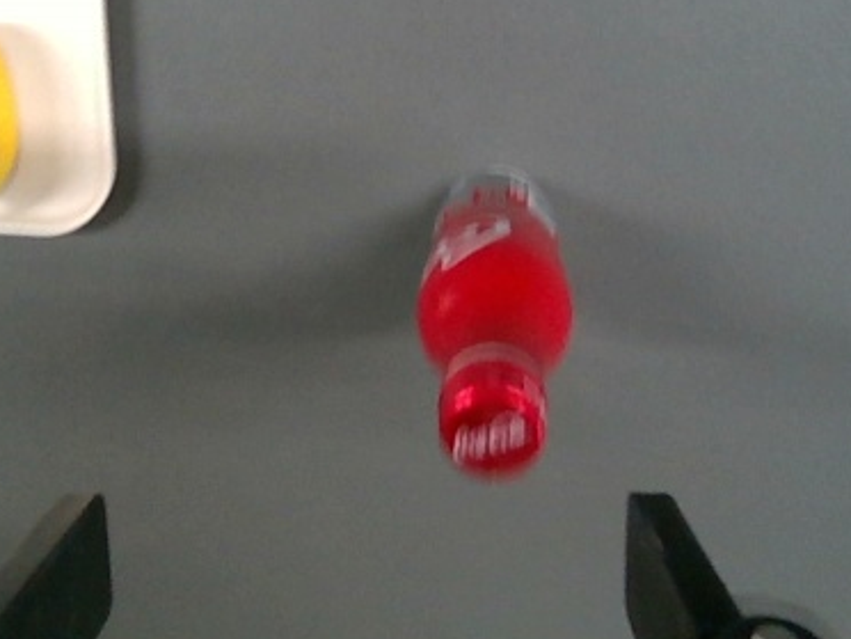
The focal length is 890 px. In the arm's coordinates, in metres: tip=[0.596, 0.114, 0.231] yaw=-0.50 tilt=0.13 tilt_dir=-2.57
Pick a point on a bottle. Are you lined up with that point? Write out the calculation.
Bottle: pixel (497, 287)
Going straight down, the gripper lands at: (425, 202)
Gap right in the picture ≈ 0.028 m
Gap up in the picture ≈ 0.004 m
Picture right, in the arm's axes = (cos(yaw), sin(yaw)) = (cos(-0.50), sin(-0.50)) = (0.878, -0.479)
Picture up, in the arm's axes = (-sin(yaw), cos(yaw)) = (0.479, 0.878)
Move = gap right × picture right + gap up × picture up = 0.028 × (0.878, -0.479) + 0.004 × (0.479, 0.878) = (0.027, -0.010) m
Goal = tip + move = (0.596, 0.114) + (0.027, -0.010) = (0.623, 0.104) m
Distance to move = √(0.027² + (-0.010)²) = 0.029 m
Lined up (within 0.02 m)? 0.029 ≥ 0.02, so no
